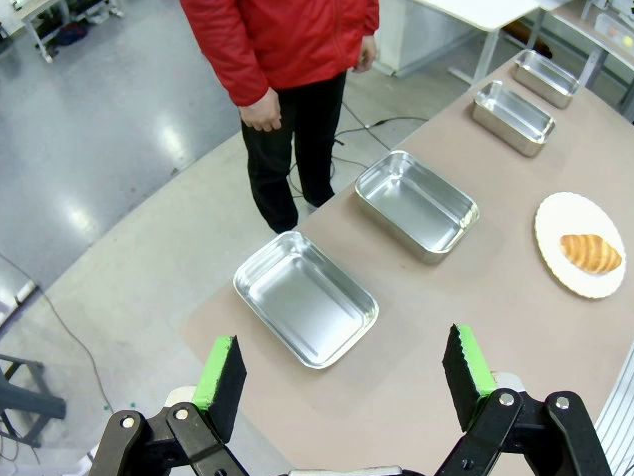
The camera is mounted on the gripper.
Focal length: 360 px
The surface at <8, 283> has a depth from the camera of 1.50 metres.
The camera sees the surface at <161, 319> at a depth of 1.43 metres.
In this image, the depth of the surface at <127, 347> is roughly 1.37 metres.
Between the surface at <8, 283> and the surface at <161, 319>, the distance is 1.08 metres.
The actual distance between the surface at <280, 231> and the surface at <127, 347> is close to 0.84 metres.
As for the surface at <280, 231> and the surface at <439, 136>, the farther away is the surface at <280, 231>.
